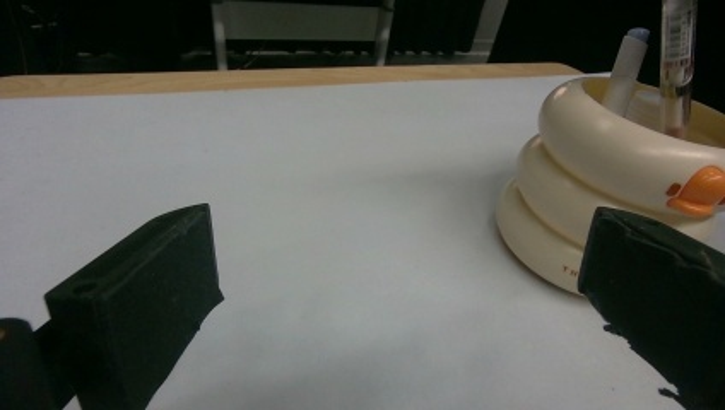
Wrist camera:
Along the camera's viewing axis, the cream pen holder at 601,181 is 173 millimetres out.
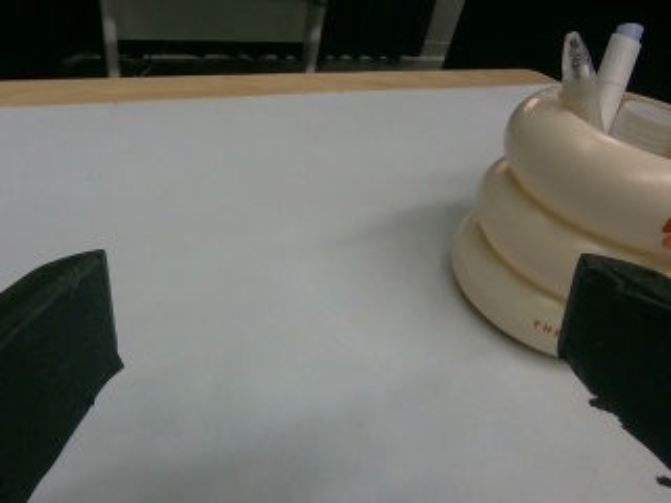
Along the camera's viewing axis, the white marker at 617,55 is 214 millimetres out.
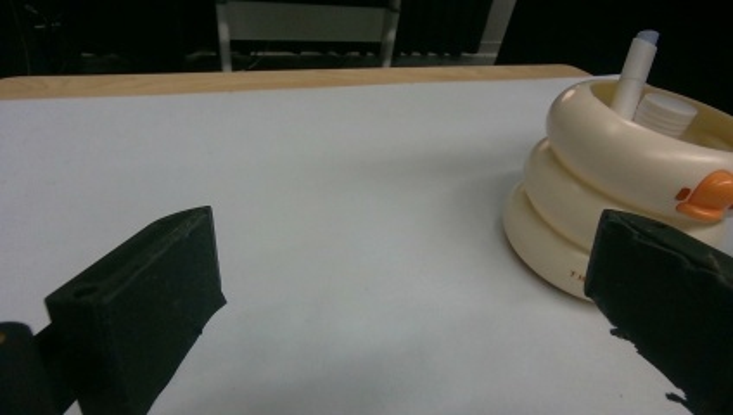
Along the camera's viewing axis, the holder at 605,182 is 174 millimetres out.
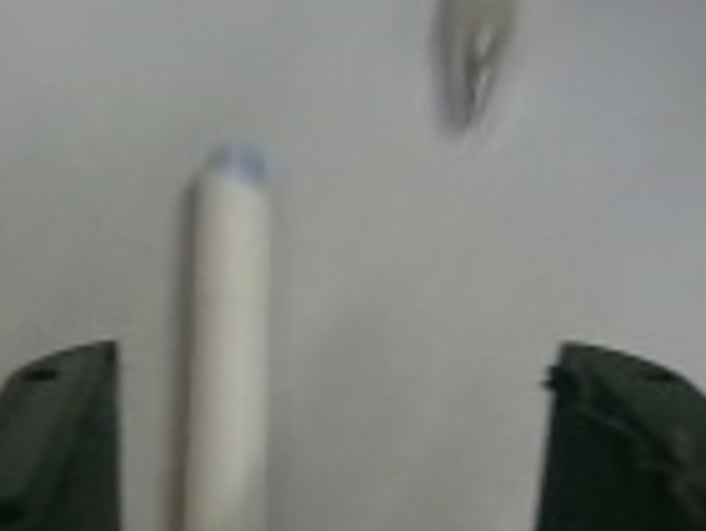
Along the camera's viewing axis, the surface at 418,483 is 175 millimetres out.
